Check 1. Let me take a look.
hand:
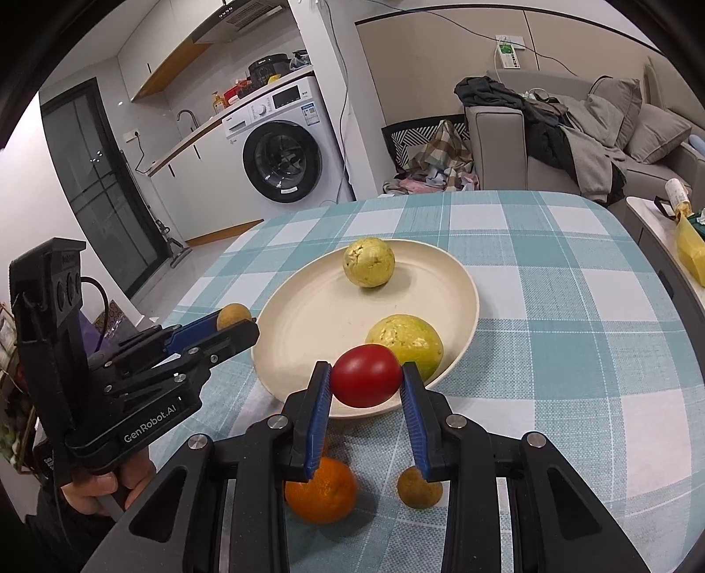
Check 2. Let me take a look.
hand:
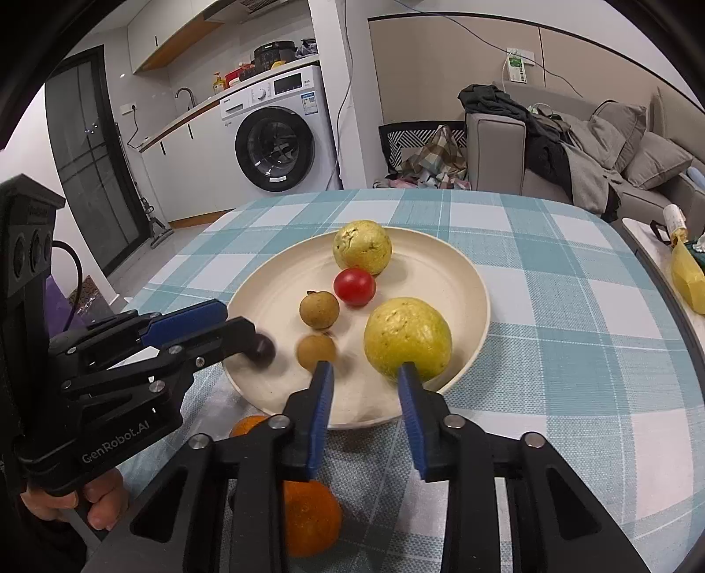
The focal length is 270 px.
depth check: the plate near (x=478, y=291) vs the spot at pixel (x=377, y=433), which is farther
the plate near (x=478, y=291)
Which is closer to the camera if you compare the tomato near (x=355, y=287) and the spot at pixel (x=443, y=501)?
the spot at pixel (x=443, y=501)
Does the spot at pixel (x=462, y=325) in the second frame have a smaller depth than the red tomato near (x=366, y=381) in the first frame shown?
nope
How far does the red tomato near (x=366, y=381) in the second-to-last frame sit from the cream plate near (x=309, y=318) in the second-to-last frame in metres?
around 0.170 meters
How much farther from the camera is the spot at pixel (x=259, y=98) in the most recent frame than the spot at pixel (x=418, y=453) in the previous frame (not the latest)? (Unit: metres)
0.948 meters
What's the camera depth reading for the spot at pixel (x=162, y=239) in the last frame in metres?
around 1.906 meters
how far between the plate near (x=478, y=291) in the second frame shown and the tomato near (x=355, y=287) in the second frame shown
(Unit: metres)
around 0.090 meters
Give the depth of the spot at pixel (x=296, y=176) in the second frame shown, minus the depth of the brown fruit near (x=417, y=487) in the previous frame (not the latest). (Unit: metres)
1.250 meters
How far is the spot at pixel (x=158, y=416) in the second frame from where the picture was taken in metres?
around 0.085 meters
